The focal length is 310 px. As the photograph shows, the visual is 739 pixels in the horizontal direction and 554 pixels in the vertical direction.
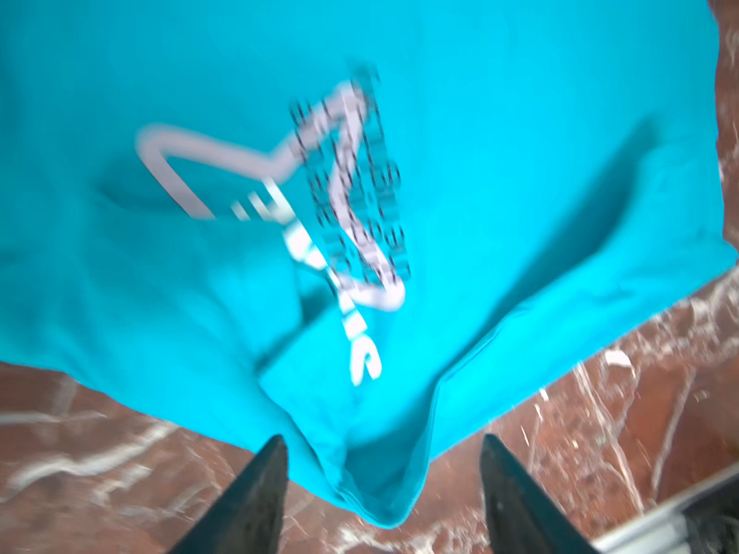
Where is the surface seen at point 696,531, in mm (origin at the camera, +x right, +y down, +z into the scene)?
(309, 224, 278)

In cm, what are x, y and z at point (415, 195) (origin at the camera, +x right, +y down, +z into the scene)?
(3.3, -5.3, 21.5)

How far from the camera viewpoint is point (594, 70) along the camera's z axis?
0.225 metres

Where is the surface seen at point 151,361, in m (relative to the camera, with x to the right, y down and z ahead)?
(-0.120, 0.044, 0.177)

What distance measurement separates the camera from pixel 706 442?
0.920 ft

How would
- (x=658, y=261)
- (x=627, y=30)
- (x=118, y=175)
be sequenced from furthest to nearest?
(x=658, y=261) > (x=627, y=30) > (x=118, y=175)

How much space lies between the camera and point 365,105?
204mm

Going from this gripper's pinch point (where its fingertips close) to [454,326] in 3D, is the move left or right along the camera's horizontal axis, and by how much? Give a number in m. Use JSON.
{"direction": "right", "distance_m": 0.060}

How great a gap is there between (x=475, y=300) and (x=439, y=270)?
0.037 metres

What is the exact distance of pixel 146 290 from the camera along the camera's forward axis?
0.183 metres

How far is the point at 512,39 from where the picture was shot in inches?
8.39

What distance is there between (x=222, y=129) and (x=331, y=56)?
0.265ft

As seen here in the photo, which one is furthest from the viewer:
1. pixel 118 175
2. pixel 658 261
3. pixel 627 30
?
pixel 658 261

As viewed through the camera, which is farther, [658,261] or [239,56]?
[658,261]

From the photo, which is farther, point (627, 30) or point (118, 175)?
point (627, 30)

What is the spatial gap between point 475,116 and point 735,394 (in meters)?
0.353

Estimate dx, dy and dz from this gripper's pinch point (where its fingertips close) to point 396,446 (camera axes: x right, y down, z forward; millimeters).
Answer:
(18, 68, 138)

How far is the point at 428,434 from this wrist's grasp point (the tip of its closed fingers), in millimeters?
134

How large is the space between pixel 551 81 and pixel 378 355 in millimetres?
225

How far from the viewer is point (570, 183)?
231mm

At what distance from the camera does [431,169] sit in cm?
21.5

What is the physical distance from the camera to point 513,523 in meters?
0.069

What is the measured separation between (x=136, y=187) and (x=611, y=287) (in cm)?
34.9

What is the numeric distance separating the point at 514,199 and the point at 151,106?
24.3 cm

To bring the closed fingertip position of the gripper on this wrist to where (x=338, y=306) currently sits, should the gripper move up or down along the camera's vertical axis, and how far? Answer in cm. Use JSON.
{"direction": "up", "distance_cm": 3.3}

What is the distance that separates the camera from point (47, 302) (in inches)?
7.07
